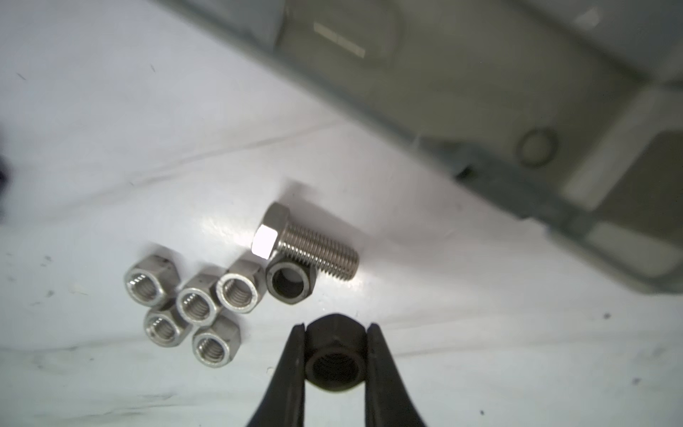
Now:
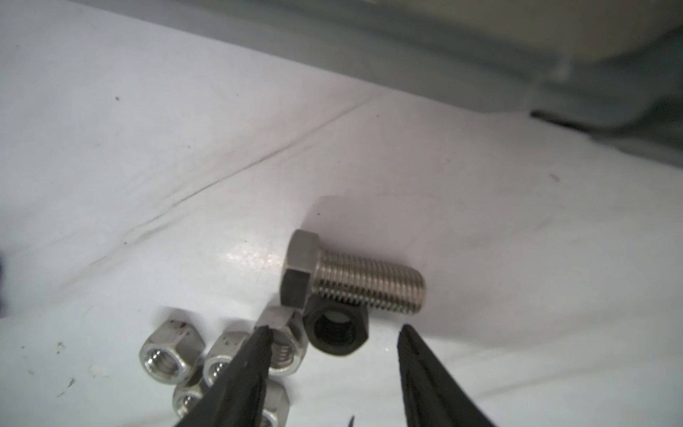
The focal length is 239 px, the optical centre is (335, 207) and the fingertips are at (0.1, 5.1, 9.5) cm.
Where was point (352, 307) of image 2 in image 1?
[303, 267]
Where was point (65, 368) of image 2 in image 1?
[47, 280]
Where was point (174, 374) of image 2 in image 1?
[150, 298]
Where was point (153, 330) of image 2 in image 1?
[138, 259]
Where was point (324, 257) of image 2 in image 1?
[290, 226]
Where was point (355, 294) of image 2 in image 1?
[307, 257]
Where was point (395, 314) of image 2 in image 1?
[333, 278]
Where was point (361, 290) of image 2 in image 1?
[313, 256]
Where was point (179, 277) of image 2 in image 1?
[171, 221]
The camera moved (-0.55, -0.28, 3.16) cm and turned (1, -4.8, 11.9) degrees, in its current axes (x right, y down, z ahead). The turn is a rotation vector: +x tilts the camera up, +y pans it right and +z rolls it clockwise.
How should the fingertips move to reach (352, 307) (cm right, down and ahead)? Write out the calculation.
Same point in image 1: (303, 267)
Lens distortion: small
With the camera's turn undone = (303, 267) rotated by (-1, 4.8, -11.9) degrees = (336, 274)
Shift in y = 274 - 307 = -33 px
Pixels from centre = 274 - 207 = 67 px
Depth = (focal length * move down - pixels from centre * move ahead) / shift = (239 * (-0.28) - 67 * 3.16) / (-33) = (-66.92 - 211.72) / (-33) = -278.64 / (-33) = 8.4 cm
Right of the camera: about 0.6 cm
Down from the camera: about 3.3 cm
Offset = (right, down, depth) - fingertips = (0.6, 3.3, 8.4) - (0.1, 5.1, 9.5) = (0.5, -1.8, -1.1) cm
Between the fingers? no
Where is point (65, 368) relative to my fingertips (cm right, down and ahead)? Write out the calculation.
Same point in image 1: (47, 280)
Lens distortion: small
With the camera's turn undone = (47, 280) rotated by (-1, 4.8, -11.9) degrees = (109, 329)
Shift in x = 109 - 65 = 44 px
Pixels from centre = 109 - 335 = -226 px
Depth = (focal length * move right - pixels from centre * move ahead) / shift = (239 * (-0.55) - (-226) * 3.16) / 44 = (-131.45 - (-714.16)) / 44 = 582.71 / 44 = 13.2 cm
Right of the camera: about -14.9 cm
Down from the camera: about 8.3 cm
Offset = (right, down, depth) - fingertips = (-14.9, 8.3, 13.2) - (0.1, 5.1, 9.5) = (-15.0, 3.2, 3.7) cm
Between the fingers? no
